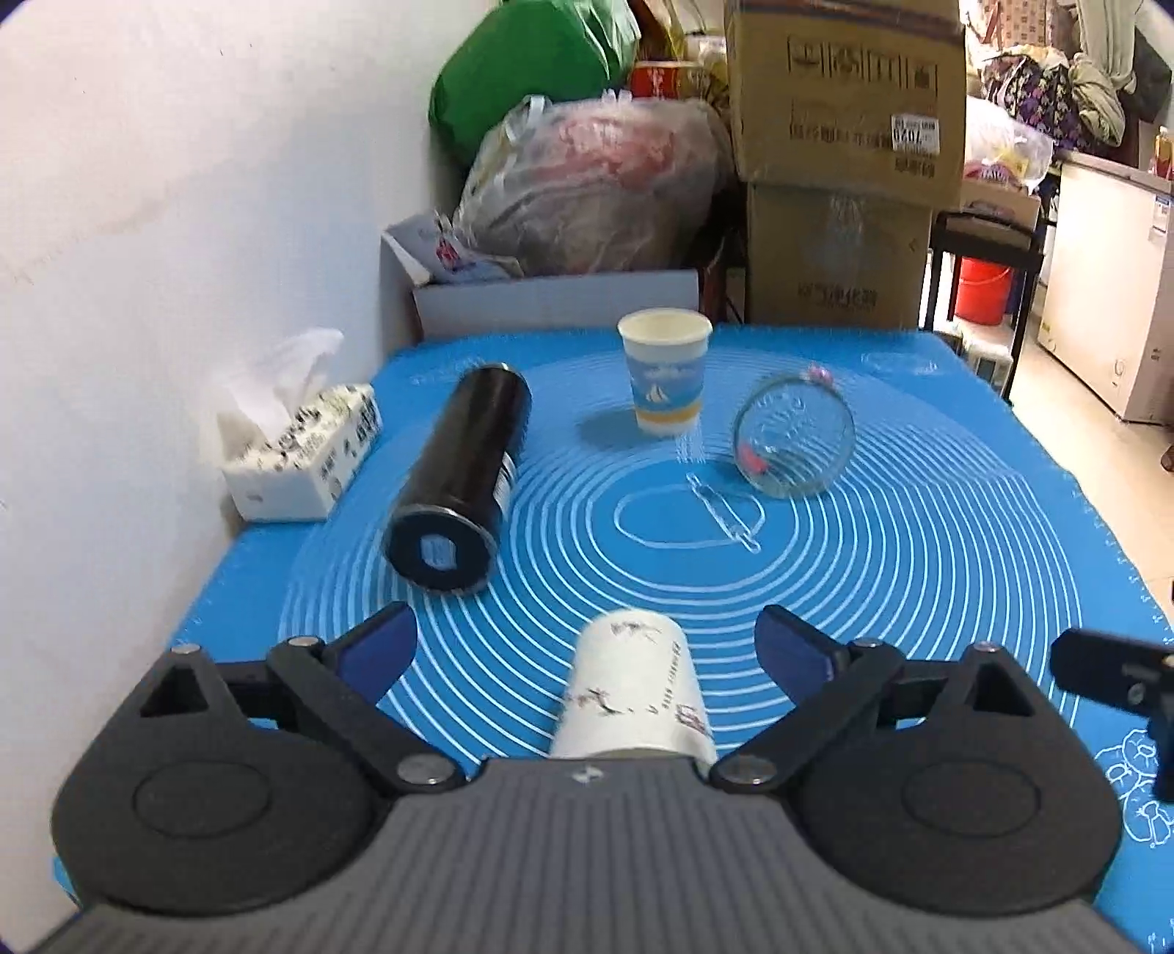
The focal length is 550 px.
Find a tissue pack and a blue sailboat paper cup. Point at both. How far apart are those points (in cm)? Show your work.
Tissue pack: pixel (295, 475), depth: about 35.8 cm
Blue sailboat paper cup: pixel (666, 343), depth: about 38.3 cm
Offset in the image plane: about 28.6 cm
Depth offset = 38.3 - 35.8 = 2.5 cm
Straight-line distance = sqrt(offset in the image plane^2 + depth offset^2) = sqrt(28.6^2 + 2.5^2) = 28.7 cm
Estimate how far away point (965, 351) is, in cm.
66.7
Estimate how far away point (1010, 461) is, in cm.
36.0
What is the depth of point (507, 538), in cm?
35.3
